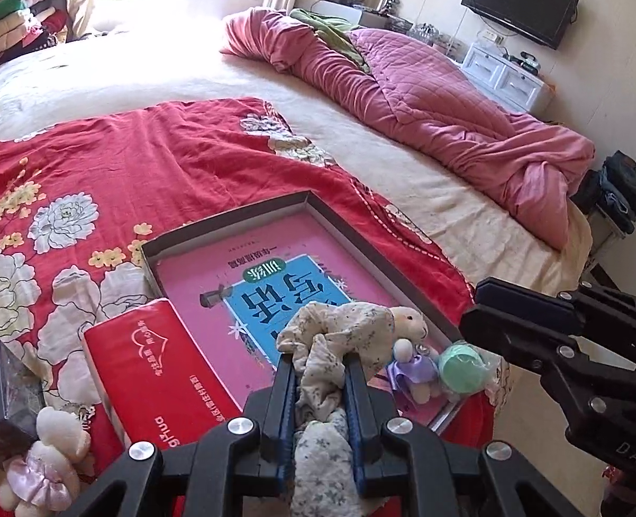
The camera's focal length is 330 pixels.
[request] I need to know which of point (59, 289) and point (565, 203) is farther from the camera.
[reply] point (565, 203)
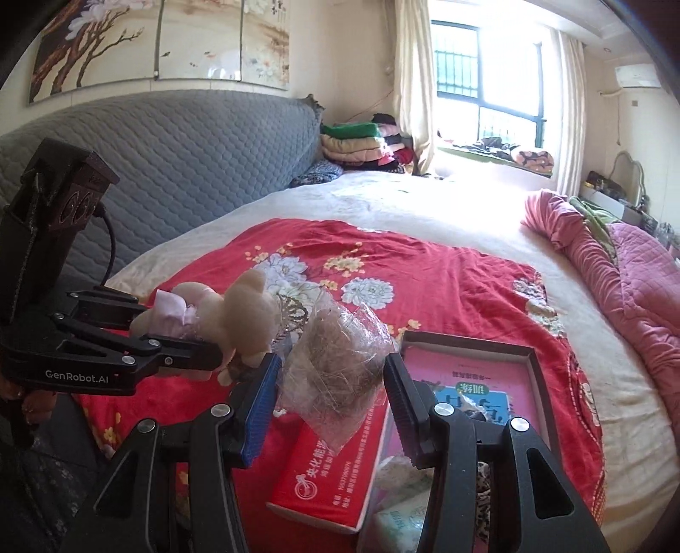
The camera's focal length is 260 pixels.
[request] I need to know which of point (141, 245) and point (420, 131) is farther from the camera.
[reply] point (420, 131)
